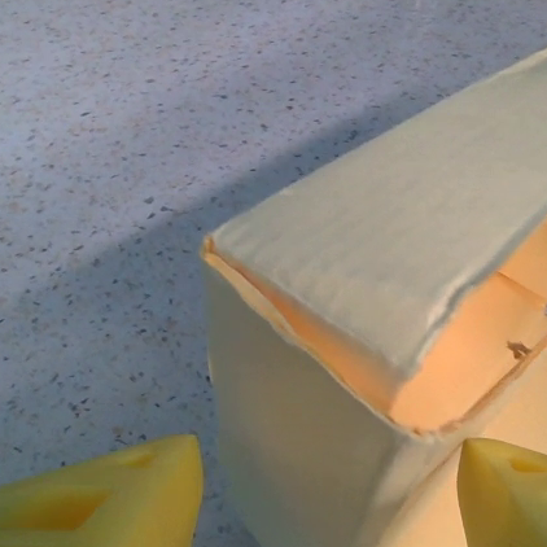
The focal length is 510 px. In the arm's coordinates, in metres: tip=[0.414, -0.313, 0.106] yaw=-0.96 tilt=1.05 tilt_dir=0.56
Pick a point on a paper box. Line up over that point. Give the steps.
Paper box: pixel (379, 294)
Where the gripper would land: (329, 463)
Error right in the image ≈ 0.006 m
Error up in the image ≈ 0.020 m
Image right, in the arm's axes = (cos(yaw), sin(yaw)) = (cos(-0.96), sin(-0.96)) = (0.574, -0.819)
Image up, in the arm's axes = (-sin(yaw), cos(yaw)) = (0.819, 0.574)
Move = error right × image right + error up × image up = 0.006 × (0.574, -0.819) + 0.020 × (0.819, 0.574) = (0.020, 0.007) m
Target = tip + move = (0.414, -0.313) + (0.020, 0.007) = (0.434, -0.306) m
Length of the move = √(0.020² + 0.007²) = 0.021 m
Lined up before moving (within 0.02 m)? 0.021 ≥ 0.02, so no
